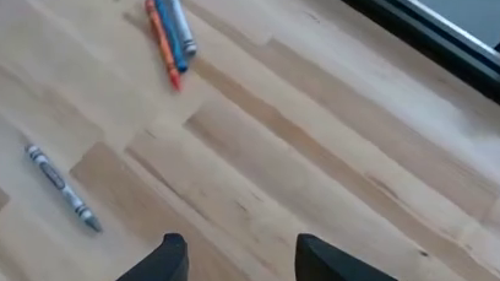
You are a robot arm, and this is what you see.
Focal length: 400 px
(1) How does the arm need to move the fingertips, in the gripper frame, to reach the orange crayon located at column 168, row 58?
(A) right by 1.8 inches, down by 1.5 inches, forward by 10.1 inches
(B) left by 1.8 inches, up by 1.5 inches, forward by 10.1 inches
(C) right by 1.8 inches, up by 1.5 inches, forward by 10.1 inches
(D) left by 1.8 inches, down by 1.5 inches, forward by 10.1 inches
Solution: (B)
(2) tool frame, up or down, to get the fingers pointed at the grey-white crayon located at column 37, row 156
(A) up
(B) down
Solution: (B)
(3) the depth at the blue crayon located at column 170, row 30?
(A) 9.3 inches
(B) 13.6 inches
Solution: (B)
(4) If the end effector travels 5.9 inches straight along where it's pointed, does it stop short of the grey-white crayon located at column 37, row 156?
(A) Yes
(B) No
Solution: (A)
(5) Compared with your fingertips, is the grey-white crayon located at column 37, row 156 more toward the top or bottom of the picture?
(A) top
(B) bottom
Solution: (A)
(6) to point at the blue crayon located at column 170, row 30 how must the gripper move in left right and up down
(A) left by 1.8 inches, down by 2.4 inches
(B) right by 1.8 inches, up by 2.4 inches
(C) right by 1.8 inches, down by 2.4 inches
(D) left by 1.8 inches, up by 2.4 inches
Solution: (D)
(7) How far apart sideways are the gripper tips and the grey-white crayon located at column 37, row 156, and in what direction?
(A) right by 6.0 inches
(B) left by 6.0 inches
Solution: (B)
